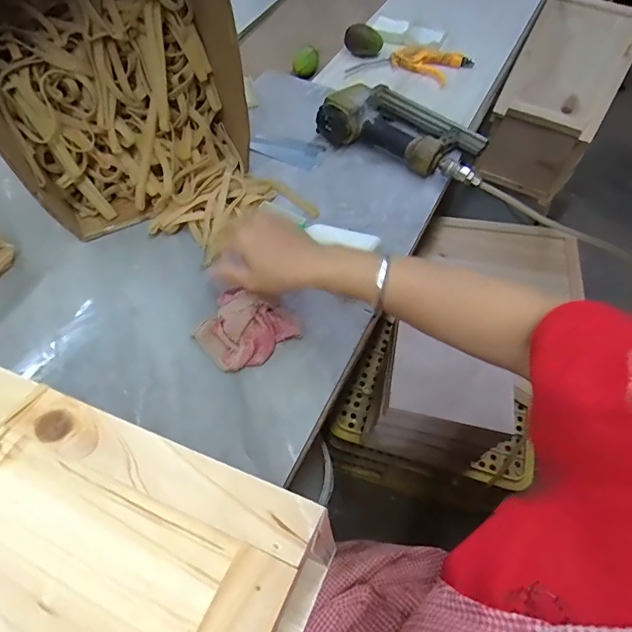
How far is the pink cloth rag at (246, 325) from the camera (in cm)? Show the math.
Opposite edges: (208, 355), (279, 303)
True size ~ 10.5 cm
Size in the image = sqrt((279 - 208)**2 + (355 - 303)**2) = 88 px
Focal length ~ 430 px
Depth = focal length * true size / size in the image = 430 * 10.5 / 88 = 51.3 cm
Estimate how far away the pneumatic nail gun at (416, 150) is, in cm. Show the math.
Opposite edges: (316, 121), (481, 179)
True size ~ 28.2 cm
Size in the image = sqrt((481 - 316)**2 + (179 - 121)**2) = 175 px
Depth = focal length * true size / size in the image = 430 * 28.2 / 175 = 69.3 cm
